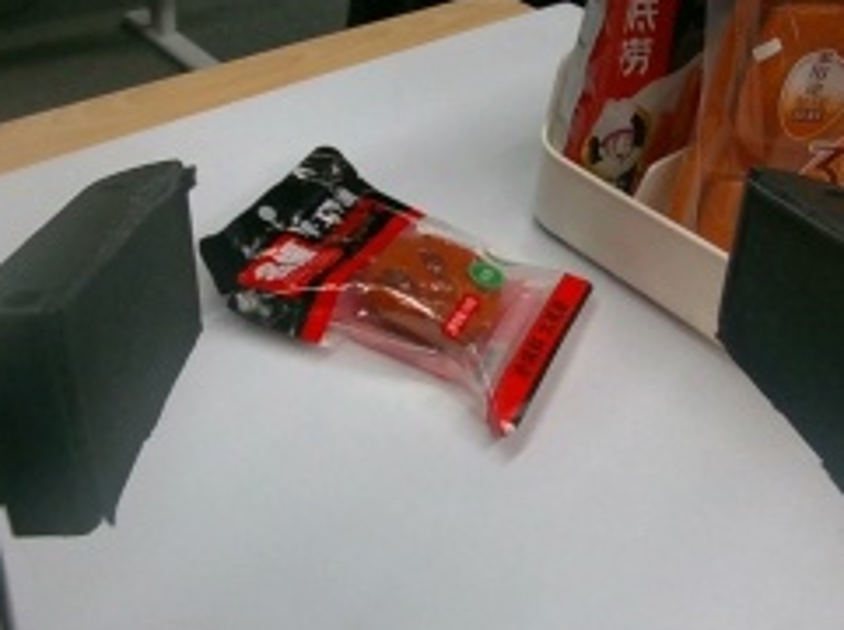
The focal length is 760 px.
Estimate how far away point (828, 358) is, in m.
0.089
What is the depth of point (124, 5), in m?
2.054
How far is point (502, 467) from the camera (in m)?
0.283
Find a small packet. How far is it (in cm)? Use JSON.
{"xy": [334, 264], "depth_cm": 33.4}
